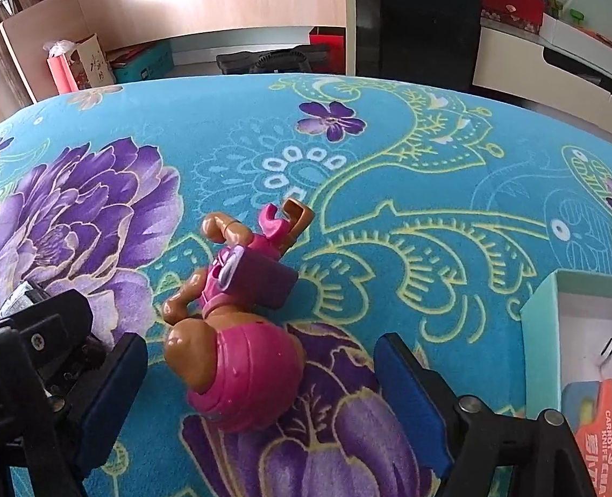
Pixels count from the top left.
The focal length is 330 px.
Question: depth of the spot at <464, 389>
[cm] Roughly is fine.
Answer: 11 cm

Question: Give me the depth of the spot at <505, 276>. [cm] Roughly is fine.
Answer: 14 cm

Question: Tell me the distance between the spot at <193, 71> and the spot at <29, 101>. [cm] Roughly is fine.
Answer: 77 cm

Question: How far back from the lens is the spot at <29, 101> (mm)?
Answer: 901 mm

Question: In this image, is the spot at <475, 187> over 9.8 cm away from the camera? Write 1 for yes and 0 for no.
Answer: 1

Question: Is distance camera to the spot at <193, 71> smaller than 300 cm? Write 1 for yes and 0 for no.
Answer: 1

